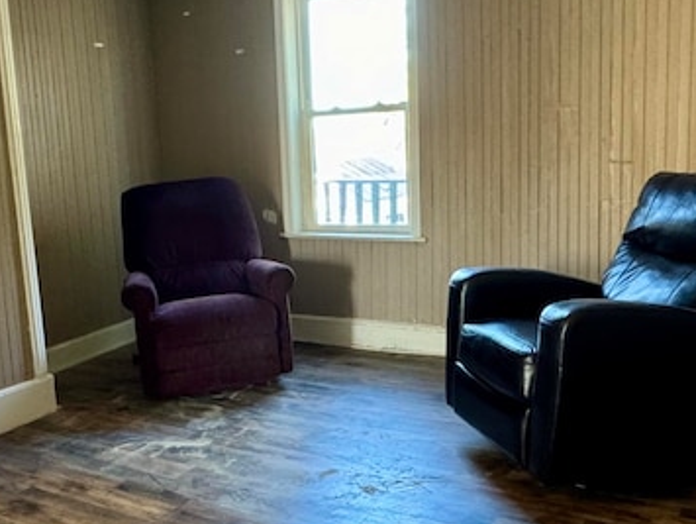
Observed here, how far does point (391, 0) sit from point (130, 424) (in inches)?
102

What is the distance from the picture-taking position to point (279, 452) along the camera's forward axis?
299 cm

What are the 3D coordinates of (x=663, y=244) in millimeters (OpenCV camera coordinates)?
(1208, -67, 3043)

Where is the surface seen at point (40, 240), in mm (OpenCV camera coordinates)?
(-1720, -121, 4132)

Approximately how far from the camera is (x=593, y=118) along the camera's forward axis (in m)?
3.70

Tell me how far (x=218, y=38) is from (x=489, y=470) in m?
3.09

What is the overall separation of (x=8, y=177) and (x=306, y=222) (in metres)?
1.80

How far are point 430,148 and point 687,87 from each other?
1.23 m

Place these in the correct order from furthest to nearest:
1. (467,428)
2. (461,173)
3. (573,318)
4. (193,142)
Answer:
(193,142), (461,173), (467,428), (573,318)

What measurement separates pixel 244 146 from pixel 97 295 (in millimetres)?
1277

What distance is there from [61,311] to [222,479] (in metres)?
2.00

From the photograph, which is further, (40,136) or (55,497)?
(40,136)

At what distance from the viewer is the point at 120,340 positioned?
469cm

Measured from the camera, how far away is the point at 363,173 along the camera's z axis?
443 cm

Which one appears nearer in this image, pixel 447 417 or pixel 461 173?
pixel 447 417

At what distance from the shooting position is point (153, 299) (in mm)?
3593

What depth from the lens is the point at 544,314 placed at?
2521 mm

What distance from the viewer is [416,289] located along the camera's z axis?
168 inches

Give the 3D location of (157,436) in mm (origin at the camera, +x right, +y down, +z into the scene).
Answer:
(-813, 744, 3187)

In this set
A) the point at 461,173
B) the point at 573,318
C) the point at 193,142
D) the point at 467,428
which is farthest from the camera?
the point at 193,142

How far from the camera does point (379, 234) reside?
4.36m

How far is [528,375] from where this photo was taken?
2593mm

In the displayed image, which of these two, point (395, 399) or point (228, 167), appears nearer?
point (395, 399)
